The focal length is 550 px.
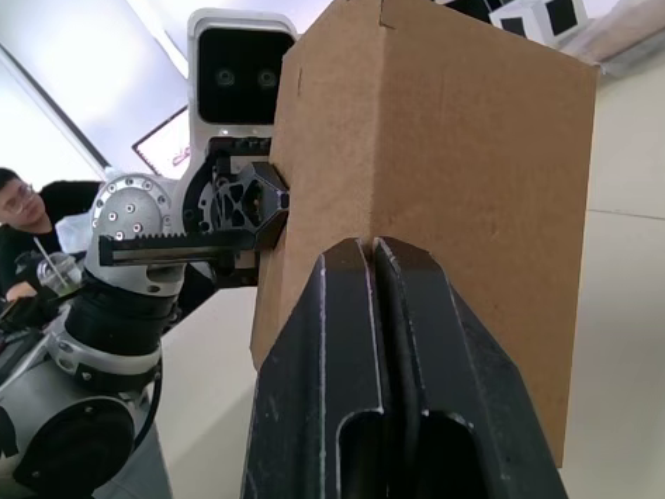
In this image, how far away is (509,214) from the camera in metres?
0.122

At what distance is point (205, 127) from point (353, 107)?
0.457 feet

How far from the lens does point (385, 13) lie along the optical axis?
106 millimetres

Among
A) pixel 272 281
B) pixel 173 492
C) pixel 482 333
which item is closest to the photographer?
pixel 482 333

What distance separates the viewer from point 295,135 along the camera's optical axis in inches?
5.71

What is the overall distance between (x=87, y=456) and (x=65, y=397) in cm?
4.0

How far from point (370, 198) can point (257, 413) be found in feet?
0.167

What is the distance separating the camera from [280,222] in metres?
0.153

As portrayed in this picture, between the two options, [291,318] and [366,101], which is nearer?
[291,318]

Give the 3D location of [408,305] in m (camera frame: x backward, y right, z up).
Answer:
(-0.072, 0.010, -0.007)

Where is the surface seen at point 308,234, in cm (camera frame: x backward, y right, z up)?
(-12.6, -0.5, 0.4)

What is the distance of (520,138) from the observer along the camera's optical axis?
0.403 feet

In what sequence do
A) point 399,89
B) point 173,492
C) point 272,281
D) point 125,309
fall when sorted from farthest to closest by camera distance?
point 173,492 → point 125,309 → point 272,281 → point 399,89

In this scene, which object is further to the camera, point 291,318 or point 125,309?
point 125,309

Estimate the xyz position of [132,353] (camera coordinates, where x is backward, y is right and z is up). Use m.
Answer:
(-0.334, -0.119, -0.062)

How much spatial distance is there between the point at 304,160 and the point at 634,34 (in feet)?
1.907

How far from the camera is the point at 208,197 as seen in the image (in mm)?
229

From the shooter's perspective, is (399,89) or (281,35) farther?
(281,35)

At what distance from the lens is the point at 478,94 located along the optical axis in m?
0.117

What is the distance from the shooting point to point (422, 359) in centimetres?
6.5

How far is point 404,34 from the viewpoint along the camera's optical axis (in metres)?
0.108

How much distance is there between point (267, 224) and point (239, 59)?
104mm

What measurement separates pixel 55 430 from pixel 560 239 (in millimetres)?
306
